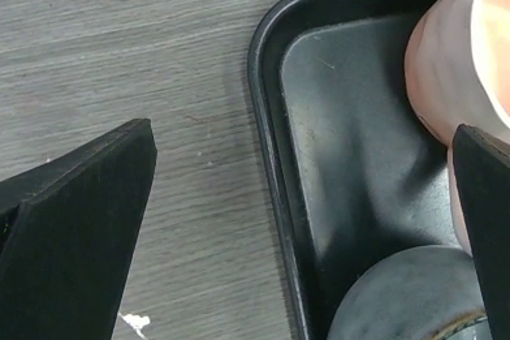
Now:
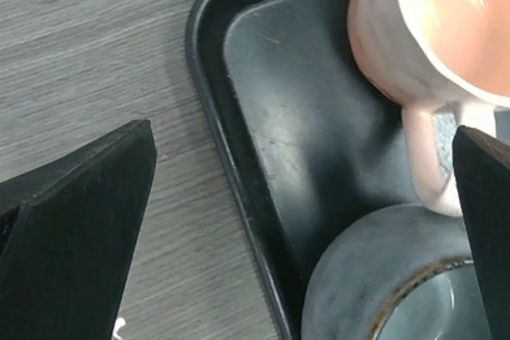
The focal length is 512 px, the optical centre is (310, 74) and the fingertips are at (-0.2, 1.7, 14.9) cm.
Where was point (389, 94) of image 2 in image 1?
[437, 133]
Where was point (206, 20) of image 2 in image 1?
[270, 37]
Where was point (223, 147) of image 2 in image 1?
[268, 163]
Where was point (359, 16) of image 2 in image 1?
[421, 53]
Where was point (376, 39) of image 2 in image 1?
[437, 77]
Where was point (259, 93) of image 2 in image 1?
[309, 114]
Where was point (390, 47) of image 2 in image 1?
[453, 89]
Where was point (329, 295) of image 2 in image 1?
[362, 326]
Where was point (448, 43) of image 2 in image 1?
[505, 91]
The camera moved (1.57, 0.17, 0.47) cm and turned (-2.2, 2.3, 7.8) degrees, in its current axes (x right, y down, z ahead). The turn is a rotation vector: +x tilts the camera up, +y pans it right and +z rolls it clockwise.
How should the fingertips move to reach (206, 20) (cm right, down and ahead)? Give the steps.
Match in image 1: (270, 37)
Lens distortion: small
With the camera's turn undone = (270, 37) rotated by (2.2, -2.3, -7.8) degrees = (243, 24)
Parallax in x = 243 - 206 = 37 px
Pixels from centre = 243 - 310 = -67 px
Depth = (focal length * move right - pixels from centre * move ahead) / parallax = (512 * 1.57 - (-67) * 0.47) / 37 = (803.84 - (-31.49)) / 37 = 835.33 / 37 = 22.6 cm
Right of the camera = (x - centre x) * depth / focal length = (206 - 310) * 22.6 / 512 = -4.6 cm
Down from the camera = (y - centre y) * depth / focal length = (20 - 74) * 22.6 / 512 = -2.4 cm
Offset = (right, down, depth) - fingertips = (-4.6, -2.4, 22.6) - (-0.2, 1.7, 14.9) = (-4.4, -4.1, 7.7) cm
Would the fingertips close on that exact spot? no
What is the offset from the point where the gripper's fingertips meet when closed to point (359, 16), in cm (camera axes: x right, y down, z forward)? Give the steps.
Match in image 1: (421, 53)
Lens distortion: small
With the camera's turn undone = (421, 53) rotated by (2.2, -2.3, -7.8) degrees = (395, 20)
Parallax in x = 395 - 359 = 36 px
Pixels from centre = 395 - 310 = 85 px
Depth = (focal length * move right - pixels from centre * move ahead) / parallax = (512 * 1.57 - 85 * 0.47) / 36 = (803.84 - 39.95) / 36 = 763.89 / 36 = 21.2 cm
Right of the camera = (x - centre x) * depth / focal length = (359 - 310) * 21.2 / 512 = 2.0 cm
Down from the camera = (y - centre y) * depth / focal length = (16 - 74) * 21.2 / 512 = -2.4 cm
Offset = (right, down, depth) - fingertips = (2.0, -2.4, 21.2) - (-0.2, 1.7, 14.9) = (2.2, -4.1, 6.3) cm
Would the fingertips close on that exact spot? no
